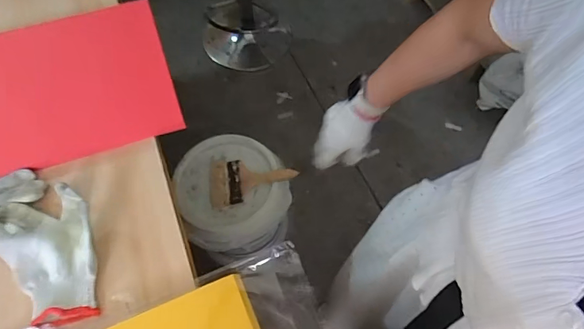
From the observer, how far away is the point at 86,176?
0.575m

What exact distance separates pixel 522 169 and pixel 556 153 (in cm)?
2.5

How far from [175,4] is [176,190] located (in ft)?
3.418

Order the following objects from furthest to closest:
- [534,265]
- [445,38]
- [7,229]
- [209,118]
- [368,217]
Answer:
[209,118] → [368,217] → [7,229] → [445,38] → [534,265]

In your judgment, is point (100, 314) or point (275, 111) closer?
point (100, 314)

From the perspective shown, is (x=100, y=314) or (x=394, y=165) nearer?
(x=100, y=314)

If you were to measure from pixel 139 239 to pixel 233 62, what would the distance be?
1.225 metres

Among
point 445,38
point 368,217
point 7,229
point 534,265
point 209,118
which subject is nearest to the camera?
point 534,265

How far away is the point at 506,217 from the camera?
0.282m

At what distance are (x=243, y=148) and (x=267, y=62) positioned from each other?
0.844 m

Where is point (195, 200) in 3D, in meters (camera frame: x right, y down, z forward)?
(-0.213, 0.080, 0.911)

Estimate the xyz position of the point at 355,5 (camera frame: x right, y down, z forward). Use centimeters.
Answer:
(29.3, -73.1, 188.5)

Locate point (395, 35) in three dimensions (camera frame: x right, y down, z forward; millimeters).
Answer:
(427, -532, 1692)

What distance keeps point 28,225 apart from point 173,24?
1.263m

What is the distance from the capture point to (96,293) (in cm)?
50.0

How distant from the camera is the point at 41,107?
580 mm

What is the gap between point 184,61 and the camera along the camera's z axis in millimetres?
1614

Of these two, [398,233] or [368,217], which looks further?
[368,217]

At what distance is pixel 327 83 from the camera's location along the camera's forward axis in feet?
5.346

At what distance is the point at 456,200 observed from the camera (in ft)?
1.463

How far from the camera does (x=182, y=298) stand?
0.487 meters

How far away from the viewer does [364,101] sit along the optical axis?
1.941ft

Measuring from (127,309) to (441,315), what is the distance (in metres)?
0.361
